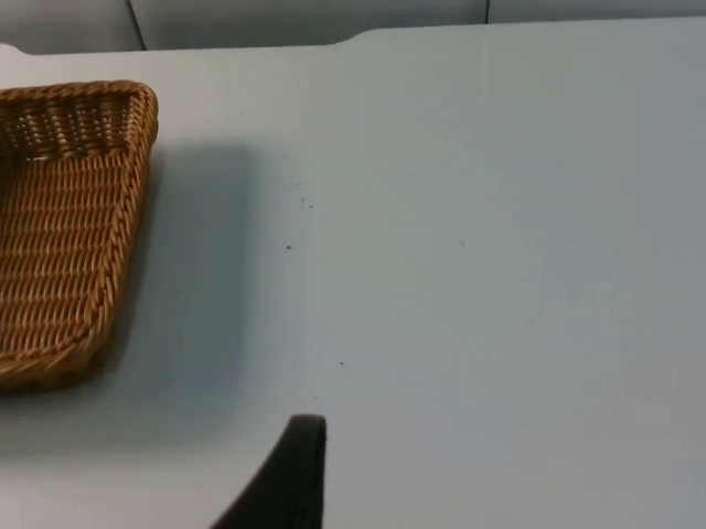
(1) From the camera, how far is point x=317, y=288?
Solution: 51.1 cm
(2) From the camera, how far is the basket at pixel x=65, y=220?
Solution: 56.3 cm
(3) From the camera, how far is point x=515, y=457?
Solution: 41.1 cm
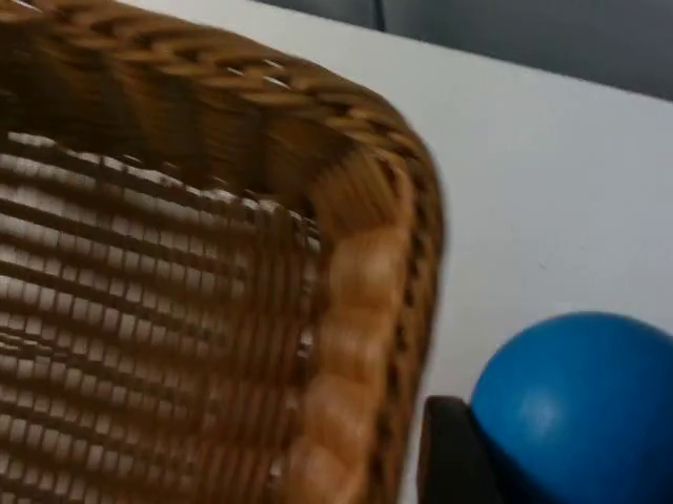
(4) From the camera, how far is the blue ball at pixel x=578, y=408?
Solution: 10.1 cm
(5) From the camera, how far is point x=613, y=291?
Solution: 36.8 cm
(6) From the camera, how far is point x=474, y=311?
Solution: 37.5 cm
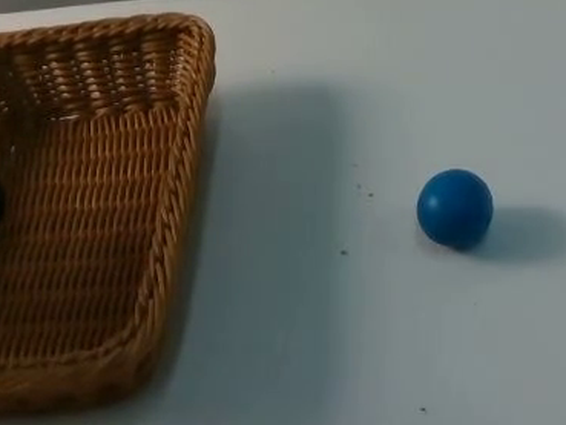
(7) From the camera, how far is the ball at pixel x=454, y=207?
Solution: 50.7 cm
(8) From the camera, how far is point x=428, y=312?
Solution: 50.4 cm
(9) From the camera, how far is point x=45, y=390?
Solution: 46.5 cm
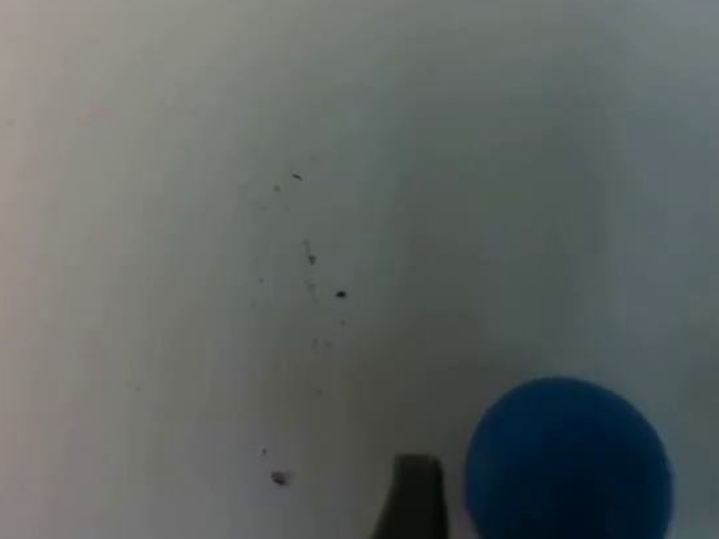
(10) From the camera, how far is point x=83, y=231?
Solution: 21.2 cm
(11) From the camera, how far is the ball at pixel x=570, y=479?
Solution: 15.6 cm
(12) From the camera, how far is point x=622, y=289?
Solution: 19.3 cm
